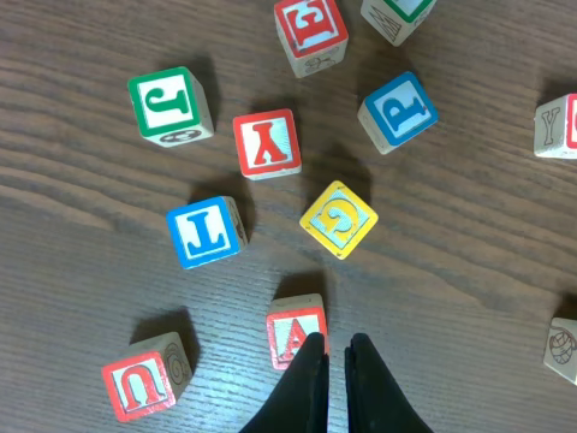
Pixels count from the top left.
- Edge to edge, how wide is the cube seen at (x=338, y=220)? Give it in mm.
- 31 millimetres
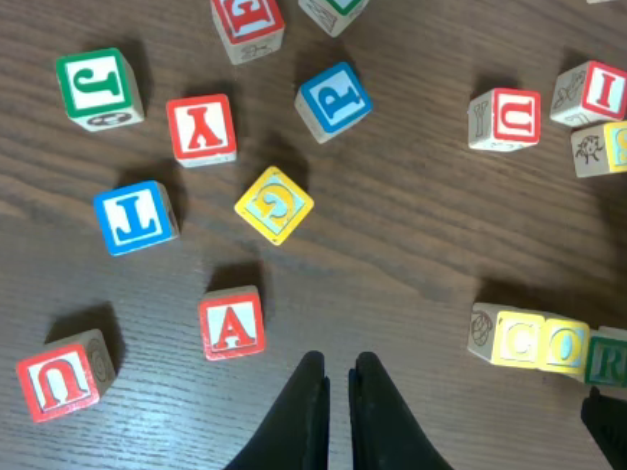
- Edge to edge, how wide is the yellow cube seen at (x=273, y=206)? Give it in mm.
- 30 millimetres
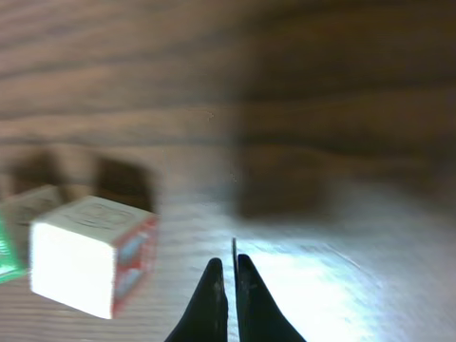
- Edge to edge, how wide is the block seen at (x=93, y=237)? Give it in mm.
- 45 millimetres
